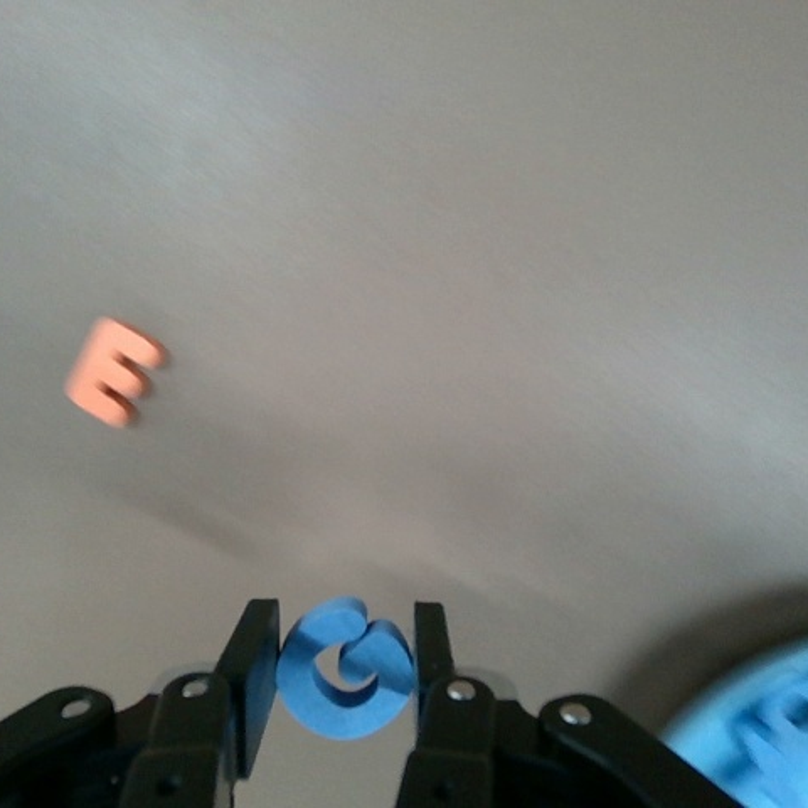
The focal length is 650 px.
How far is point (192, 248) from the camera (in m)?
0.216
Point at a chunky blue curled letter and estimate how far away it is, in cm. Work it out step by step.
Pixel: (345, 677)
Endpoints: (293, 628), (396, 715)
Size in pixels = √((396 - 293)² + (715 - 628)²) = 135 px
Real size ≈ 3.2 cm
Depth = focal length · real size / size in pixels = 650 · 3.2 / 135 = 15.4 cm
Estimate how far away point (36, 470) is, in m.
0.230
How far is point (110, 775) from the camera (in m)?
0.105
